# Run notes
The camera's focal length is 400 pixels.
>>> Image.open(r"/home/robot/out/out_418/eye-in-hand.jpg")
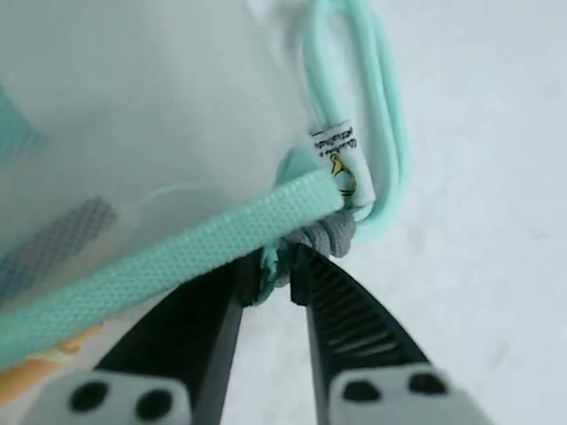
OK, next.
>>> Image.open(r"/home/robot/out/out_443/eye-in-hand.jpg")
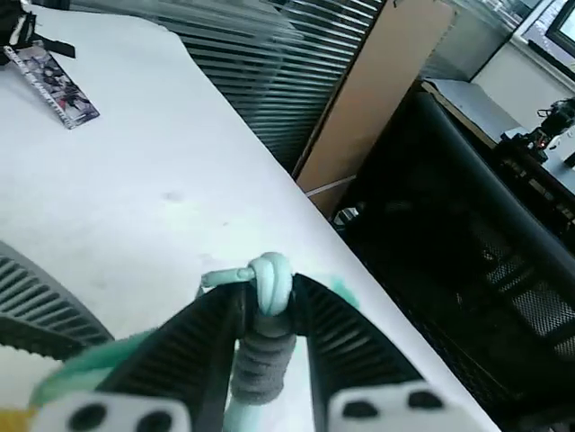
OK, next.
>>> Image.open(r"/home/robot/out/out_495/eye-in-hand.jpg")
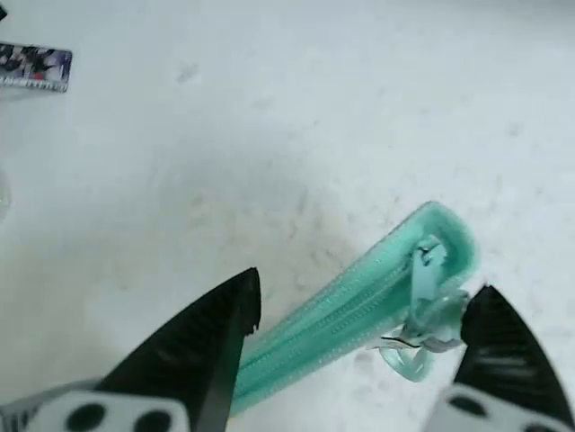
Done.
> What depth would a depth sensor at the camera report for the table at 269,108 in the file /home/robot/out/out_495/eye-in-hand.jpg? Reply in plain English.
Along the camera's viewing axis, the table at 269,108 in the file /home/robot/out/out_495/eye-in-hand.jpg is 16.0in out.
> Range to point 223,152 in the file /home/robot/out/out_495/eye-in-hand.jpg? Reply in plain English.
Point 223,152 in the file /home/robot/out/out_495/eye-in-hand.jpg sits 15.8in from the camera.
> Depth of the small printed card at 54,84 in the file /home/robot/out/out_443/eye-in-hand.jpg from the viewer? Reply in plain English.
The camera is separated from the small printed card at 54,84 in the file /home/robot/out/out_443/eye-in-hand.jpg by 18.8in.
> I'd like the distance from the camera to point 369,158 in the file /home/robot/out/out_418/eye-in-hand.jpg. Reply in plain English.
The distance from the camera to point 369,158 in the file /home/robot/out/out_418/eye-in-hand.jpg comes out to 6.6in.
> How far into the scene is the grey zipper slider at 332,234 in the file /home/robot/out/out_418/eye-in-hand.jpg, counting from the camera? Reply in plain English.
The grey zipper slider at 332,234 in the file /home/robot/out/out_418/eye-in-hand.jpg lies at roughly 5.6in from the camera.
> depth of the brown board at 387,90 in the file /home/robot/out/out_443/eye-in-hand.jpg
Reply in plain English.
Relative to the camera, the brown board at 387,90 in the file /home/robot/out/out_443/eye-in-hand.jpg sits at a depth of 47.6in.
